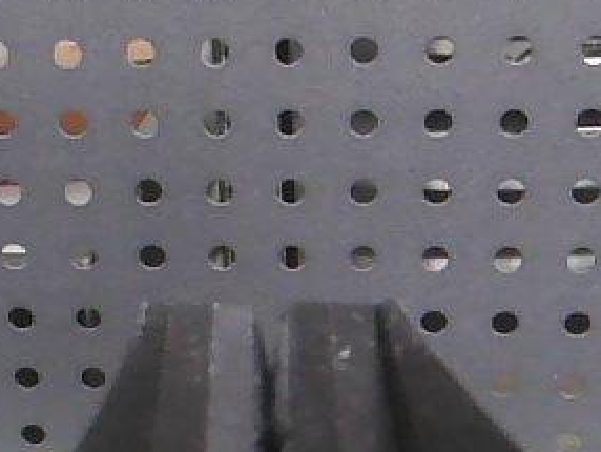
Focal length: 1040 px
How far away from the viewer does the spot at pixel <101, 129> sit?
0.223 m
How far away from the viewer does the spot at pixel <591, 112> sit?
0.216 m
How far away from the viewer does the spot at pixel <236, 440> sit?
0.087 m
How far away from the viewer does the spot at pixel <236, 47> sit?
0.213 m
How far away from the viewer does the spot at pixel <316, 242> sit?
0.220 m
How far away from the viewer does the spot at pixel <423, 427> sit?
0.088 m
